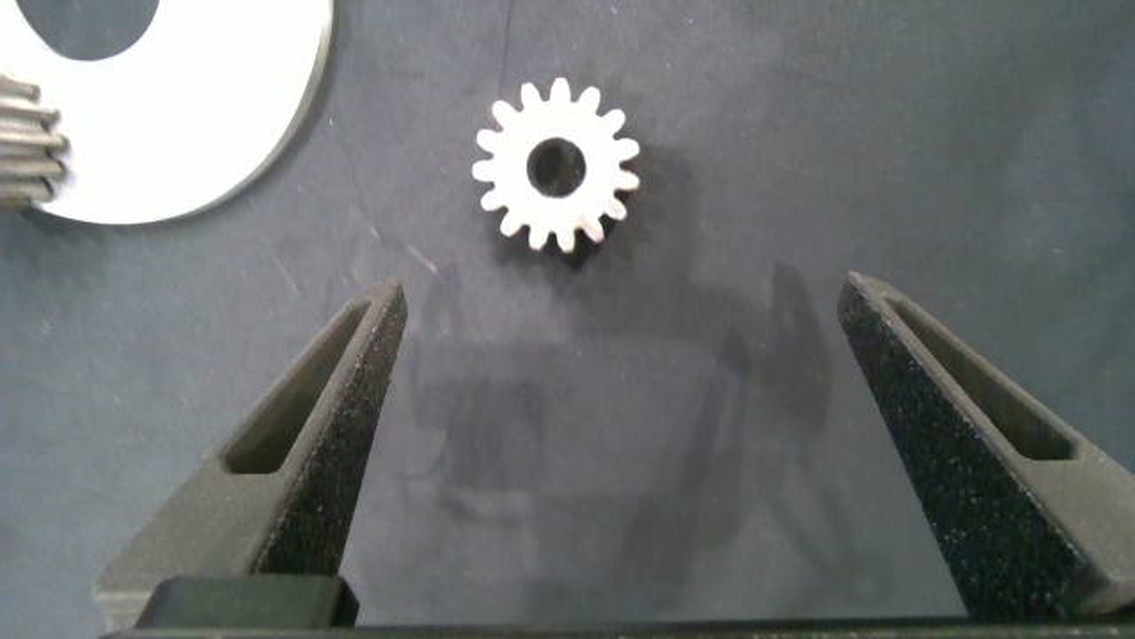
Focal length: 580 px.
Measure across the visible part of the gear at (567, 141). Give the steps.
Physical span ~ 3.7 cm
Edges: (527, 223), (594, 88)
Span in pixels = sqrt((594 - 527)**2 + (223 - 88)**2) = 151 px
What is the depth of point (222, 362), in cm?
18.6
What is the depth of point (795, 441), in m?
0.184
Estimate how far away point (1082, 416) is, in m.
0.178
